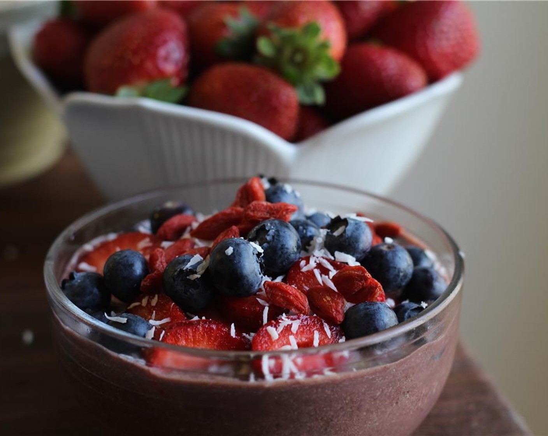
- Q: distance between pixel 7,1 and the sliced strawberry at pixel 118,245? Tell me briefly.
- Around 21.6 centimeters.
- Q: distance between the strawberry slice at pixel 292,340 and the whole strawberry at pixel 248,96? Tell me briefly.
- Around 16.1 centimeters.
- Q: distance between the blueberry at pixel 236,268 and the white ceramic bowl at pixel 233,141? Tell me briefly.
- Around 12.5 centimeters.
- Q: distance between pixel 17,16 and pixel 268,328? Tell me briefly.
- Around 27.2 centimeters.
